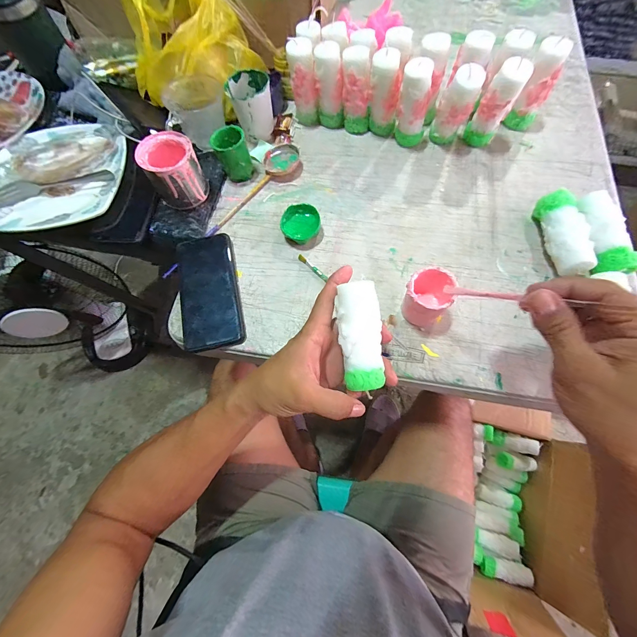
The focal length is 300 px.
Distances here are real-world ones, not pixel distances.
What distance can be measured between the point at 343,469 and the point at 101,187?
0.980 meters

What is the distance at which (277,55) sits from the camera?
49.7 centimetres

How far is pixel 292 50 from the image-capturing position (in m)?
0.424

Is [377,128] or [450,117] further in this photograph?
[377,128]

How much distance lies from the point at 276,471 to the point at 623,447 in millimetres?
487

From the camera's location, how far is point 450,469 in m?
0.504

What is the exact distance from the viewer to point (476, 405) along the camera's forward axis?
84.6 cm

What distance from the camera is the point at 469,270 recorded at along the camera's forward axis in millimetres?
395

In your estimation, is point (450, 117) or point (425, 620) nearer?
point (425, 620)

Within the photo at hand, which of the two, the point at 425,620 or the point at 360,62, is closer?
the point at 425,620

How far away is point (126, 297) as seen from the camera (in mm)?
1095

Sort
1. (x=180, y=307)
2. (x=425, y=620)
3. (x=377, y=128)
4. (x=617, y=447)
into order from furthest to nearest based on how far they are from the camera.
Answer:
1. (x=377, y=128)
2. (x=180, y=307)
3. (x=425, y=620)
4. (x=617, y=447)

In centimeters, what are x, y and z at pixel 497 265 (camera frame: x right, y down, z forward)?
(23.5, -7.0, 39.3)

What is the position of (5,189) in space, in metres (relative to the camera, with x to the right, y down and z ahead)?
(-0.467, -0.193, 0.445)

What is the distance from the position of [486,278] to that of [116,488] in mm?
500

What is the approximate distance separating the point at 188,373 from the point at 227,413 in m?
0.992

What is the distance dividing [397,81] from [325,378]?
1.385ft

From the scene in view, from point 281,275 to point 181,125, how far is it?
0.903 ft

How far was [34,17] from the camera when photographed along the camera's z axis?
0.486 m

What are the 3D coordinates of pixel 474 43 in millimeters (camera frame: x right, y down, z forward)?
(213, -375, 409)

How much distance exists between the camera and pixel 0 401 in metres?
1.241

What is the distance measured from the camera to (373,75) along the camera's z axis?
0.417 meters

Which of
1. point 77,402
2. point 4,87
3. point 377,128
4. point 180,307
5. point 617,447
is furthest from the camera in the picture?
point 77,402
